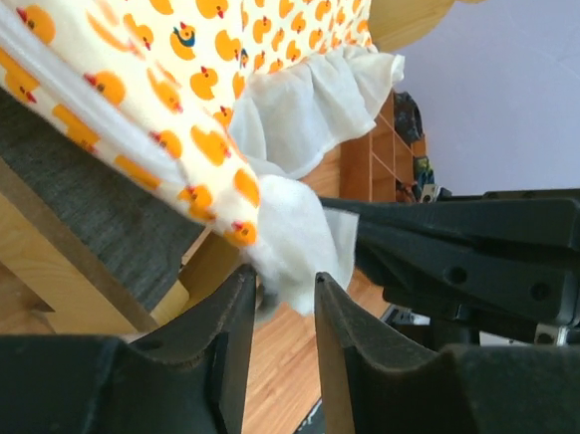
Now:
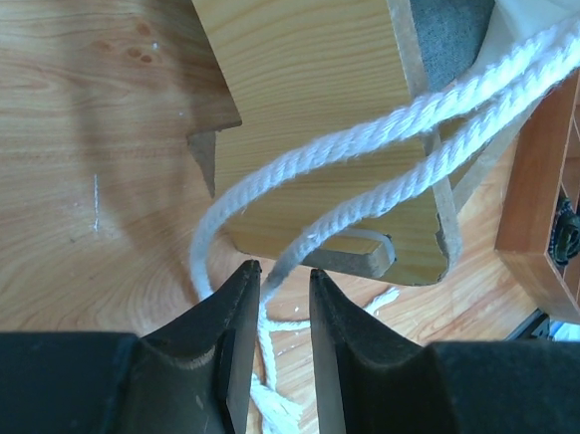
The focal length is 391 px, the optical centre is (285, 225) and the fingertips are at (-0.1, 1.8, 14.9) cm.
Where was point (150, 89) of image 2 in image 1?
out of view
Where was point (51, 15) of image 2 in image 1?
out of view
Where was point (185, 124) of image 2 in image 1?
[24, 300]
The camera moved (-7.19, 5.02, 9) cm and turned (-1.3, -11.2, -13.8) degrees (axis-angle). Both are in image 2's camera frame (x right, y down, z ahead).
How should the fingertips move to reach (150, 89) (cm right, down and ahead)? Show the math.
Same point in image 1: out of view, so can't triangulate
Depth by eye ≈ 15.9 cm
Right of the camera = (x − centre x) × depth / focal length = (150 − 285) × 15.9 / 391 = -5.5 cm
Down from the camera = (y − centre y) × depth / focal length = (89 − 225) × 15.9 / 391 = -5.5 cm
Offset = (right, down, depth) − fingertips = (-5.5, -5.5, 15.9) − (-0.1, 1.8, 14.9) = (-5.4, -7.3, 1.0) cm
Between the fingers? no
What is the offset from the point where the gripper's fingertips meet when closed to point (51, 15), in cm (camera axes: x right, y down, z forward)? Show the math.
Same point in image 1: out of view, so can't triangulate
Depth by eye ≈ 13.4 cm
Right of the camera ≈ -8.2 cm
Down from the camera ≈ -7.3 cm
Offset = (right, down, depth) − fingertips = (-8.2, -7.3, 13.4) − (-0.1, 1.8, 14.9) = (-8.1, -9.1, -1.5) cm
Between the fingers? no
